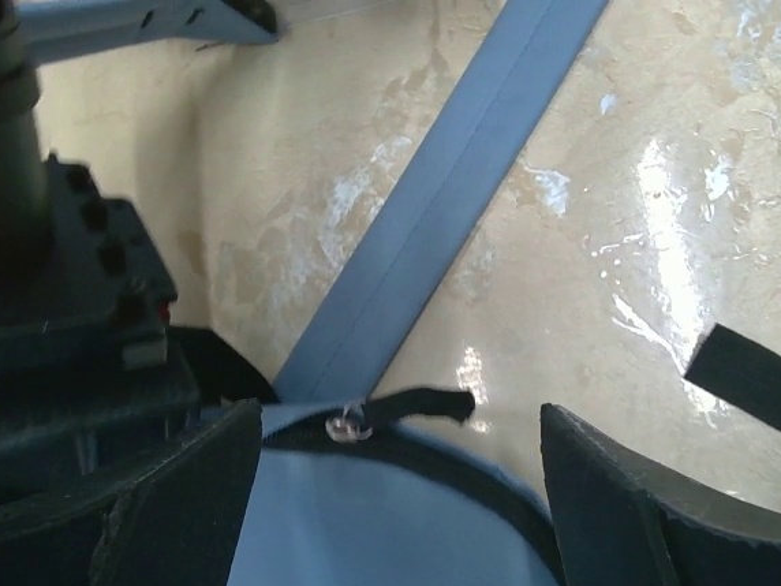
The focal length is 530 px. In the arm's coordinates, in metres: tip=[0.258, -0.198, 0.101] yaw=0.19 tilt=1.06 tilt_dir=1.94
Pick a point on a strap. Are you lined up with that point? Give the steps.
Strap: pixel (507, 88)
Spot straight below the gripper: (470, 425)
Error right in the picture ~ 0.020 m
Error up in the picture ~ 0.158 m
Picture right, in the arm's axes = (cos(yaw), sin(yaw)) = (cos(0.19), sin(0.19)) = (0.982, 0.189)
Picture up, in the arm's axes = (-sin(yaw), cos(yaw)) = (-0.189, 0.982)
Move = error right * picture right + error up * picture up = 0.020 * (0.982, 0.189) + 0.158 * (-0.189, 0.982) = (-0.010, 0.159) m
Target = tip + move = (0.258, -0.198) + (-0.010, 0.159) = (0.248, -0.039) m
Length of the move = sqrt((-0.010)**2 + 0.159**2) = 0.159 m
Lined up (within 0.02 m)? 0.159 >= 0.02, so no
